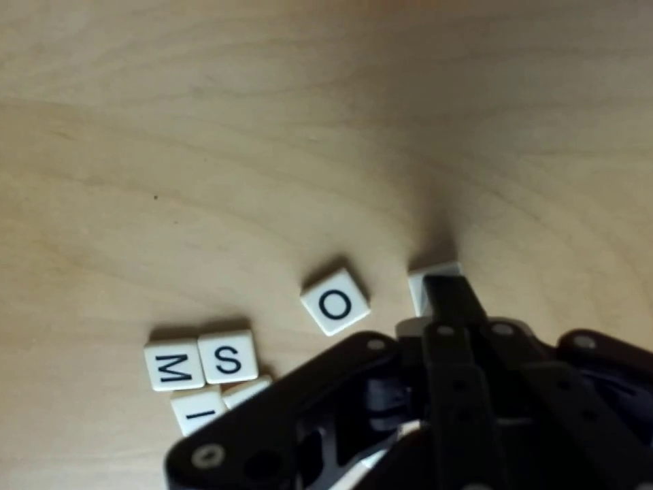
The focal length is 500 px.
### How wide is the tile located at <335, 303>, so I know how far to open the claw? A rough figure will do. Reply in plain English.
I'd put it at 2cm.

